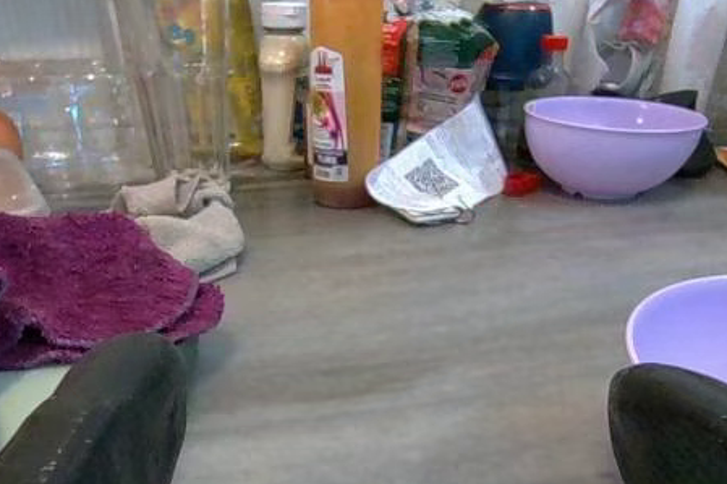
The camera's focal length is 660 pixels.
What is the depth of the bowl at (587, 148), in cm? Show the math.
Physical size: about 12.0 cm
Opposite edges: (530, 148), (693, 148)
Apparent size = 693 - 530 = 163 px
Distance from the camera = focal length * physical size / apparent size = 660 * 12.0 / 163 = 48.6 cm
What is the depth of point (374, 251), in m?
0.421
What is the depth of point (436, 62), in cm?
49.5
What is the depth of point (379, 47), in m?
0.455
